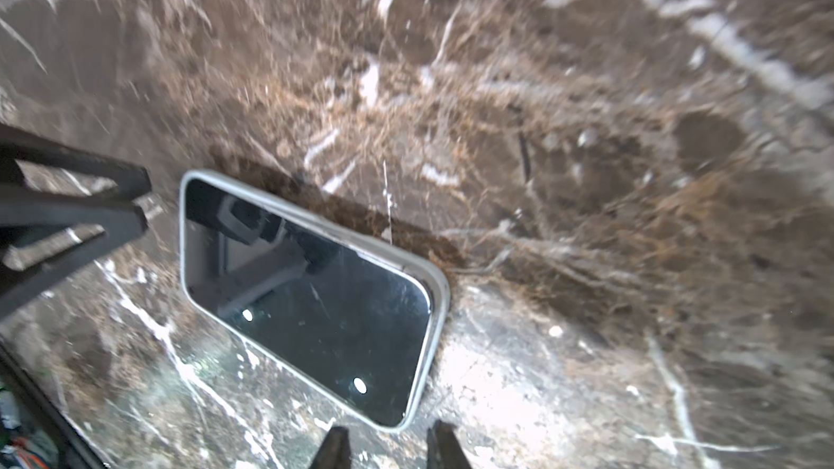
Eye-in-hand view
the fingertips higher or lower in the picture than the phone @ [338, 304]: lower
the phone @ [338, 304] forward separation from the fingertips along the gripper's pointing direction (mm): 67
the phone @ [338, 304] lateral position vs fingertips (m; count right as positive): -0.021
